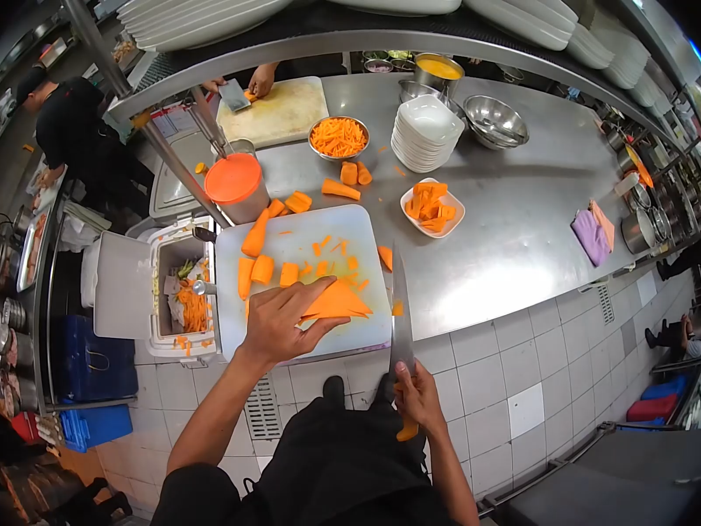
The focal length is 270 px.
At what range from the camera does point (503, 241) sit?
27.22 inches

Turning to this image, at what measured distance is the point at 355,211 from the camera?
2.165 ft

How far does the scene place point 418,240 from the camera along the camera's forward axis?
2.256 feet

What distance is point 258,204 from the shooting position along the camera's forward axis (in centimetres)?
61.6

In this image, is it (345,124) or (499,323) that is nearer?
(345,124)

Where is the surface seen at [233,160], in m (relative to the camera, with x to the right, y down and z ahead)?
(-0.271, -0.243, 0.558)

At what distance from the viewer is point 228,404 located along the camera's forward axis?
0.284 metres

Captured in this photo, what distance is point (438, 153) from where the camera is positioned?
2.117ft

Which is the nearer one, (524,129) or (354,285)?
(354,285)

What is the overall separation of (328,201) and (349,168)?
109 millimetres

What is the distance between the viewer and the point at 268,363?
0.300m

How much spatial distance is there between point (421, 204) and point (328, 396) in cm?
103.1

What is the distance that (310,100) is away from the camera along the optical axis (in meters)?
0.791

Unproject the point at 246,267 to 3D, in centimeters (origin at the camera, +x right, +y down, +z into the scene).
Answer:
(-23.6, 0.9, 58.1)

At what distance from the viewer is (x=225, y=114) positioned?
770mm

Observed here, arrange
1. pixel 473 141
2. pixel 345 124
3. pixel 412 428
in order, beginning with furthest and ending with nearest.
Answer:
pixel 473 141
pixel 345 124
pixel 412 428

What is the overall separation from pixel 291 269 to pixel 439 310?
364mm

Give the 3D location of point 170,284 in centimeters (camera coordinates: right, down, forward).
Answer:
(-71.4, 8.0, 90.0)

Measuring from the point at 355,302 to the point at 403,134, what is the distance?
0.527 m

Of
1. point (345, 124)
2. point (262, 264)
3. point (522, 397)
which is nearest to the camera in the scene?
point (262, 264)

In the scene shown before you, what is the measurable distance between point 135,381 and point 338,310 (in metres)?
1.858

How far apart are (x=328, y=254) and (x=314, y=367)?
2.939 feet

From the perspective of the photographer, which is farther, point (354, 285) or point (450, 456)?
point (354, 285)
